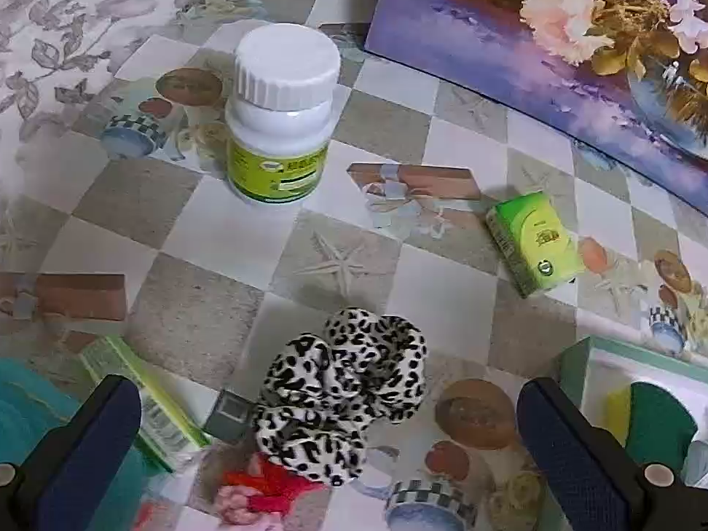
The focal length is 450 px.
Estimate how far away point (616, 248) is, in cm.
30.5
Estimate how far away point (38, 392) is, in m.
0.123
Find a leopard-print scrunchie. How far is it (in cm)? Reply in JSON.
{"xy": [329, 387], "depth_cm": 19.7}
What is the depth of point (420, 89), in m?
0.352
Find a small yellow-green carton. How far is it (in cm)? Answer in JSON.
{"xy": [540, 253], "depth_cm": 26.0}
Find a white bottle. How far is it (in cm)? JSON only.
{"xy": [281, 124], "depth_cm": 20.6}
